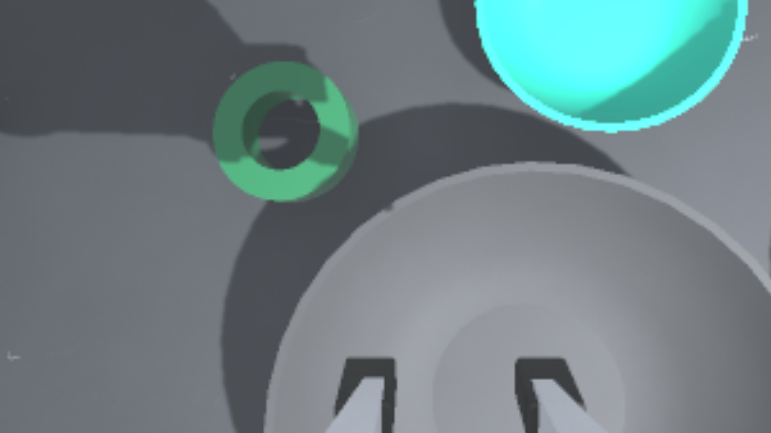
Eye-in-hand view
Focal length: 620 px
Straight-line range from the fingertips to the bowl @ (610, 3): 17.9 centimeters.
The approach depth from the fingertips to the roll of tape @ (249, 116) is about 13.2 centimeters.
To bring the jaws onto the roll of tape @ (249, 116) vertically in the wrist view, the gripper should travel 3.7 centimeters up.
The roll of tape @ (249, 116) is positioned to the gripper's left.
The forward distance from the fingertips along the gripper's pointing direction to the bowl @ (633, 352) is 10.3 centimeters.
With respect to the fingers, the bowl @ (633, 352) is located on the right.
